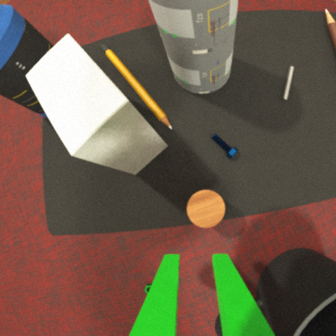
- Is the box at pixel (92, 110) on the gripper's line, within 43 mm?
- No
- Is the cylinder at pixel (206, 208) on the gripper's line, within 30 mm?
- Yes
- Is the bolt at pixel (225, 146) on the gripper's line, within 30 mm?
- No
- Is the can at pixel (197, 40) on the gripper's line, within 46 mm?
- No
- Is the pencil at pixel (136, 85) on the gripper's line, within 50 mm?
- No
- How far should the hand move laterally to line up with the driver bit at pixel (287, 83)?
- 8.9 cm to the right
